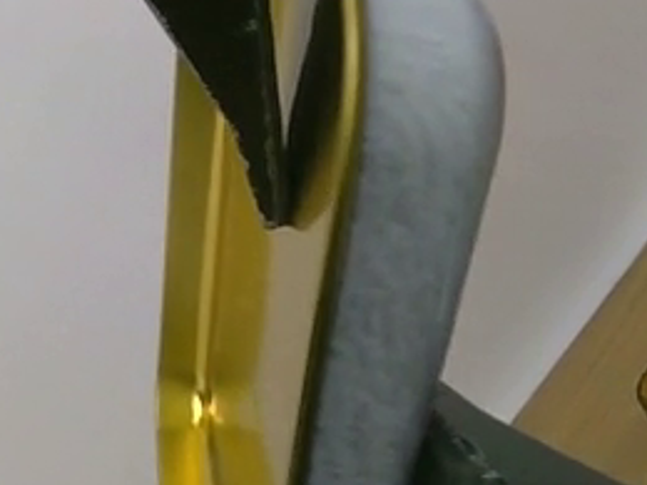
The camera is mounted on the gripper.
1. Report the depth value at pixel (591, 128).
About 68.3 centimeters
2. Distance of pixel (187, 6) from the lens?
About 15.6 centimeters
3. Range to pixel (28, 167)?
About 62.5 centimeters
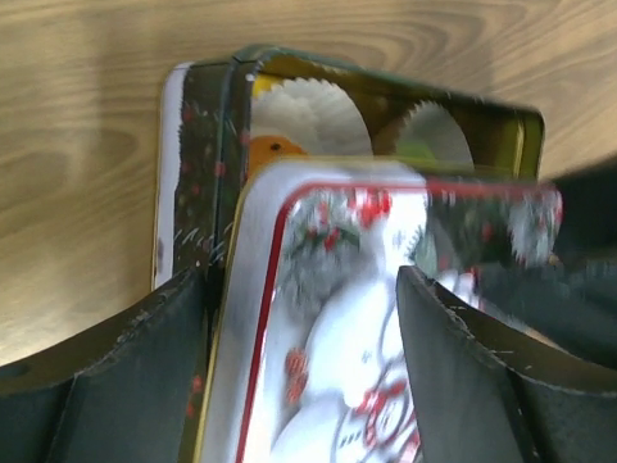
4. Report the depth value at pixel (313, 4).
About 20.8 centimeters
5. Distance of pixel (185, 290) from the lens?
About 12.8 centimeters
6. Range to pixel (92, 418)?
About 7.4 centimeters
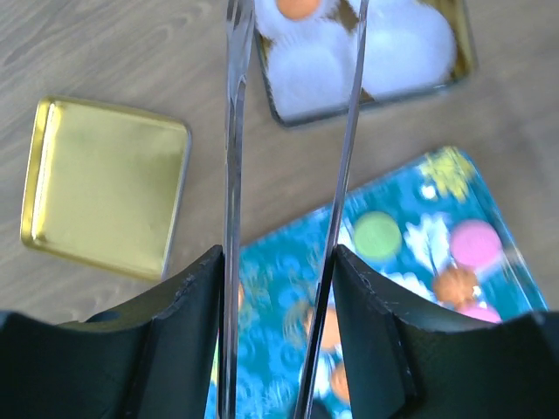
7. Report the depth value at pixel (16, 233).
About 39.5 centimeters
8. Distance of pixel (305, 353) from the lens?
About 35.3 centimeters
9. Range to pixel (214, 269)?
About 12.4 centimeters
